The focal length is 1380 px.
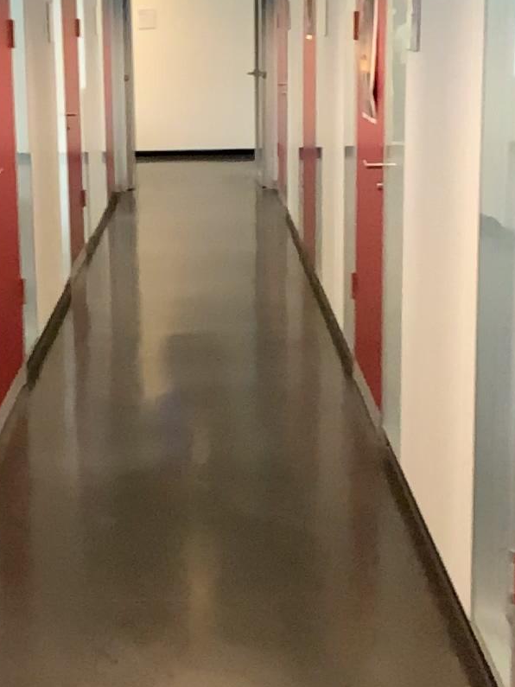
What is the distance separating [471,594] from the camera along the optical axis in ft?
11.8

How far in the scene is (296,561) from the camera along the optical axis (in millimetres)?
4182

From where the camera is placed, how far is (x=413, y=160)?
4.50 meters

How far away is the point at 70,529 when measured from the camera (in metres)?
4.42

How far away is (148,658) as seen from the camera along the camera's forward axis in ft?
11.7

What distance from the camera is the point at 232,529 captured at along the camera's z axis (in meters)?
4.44
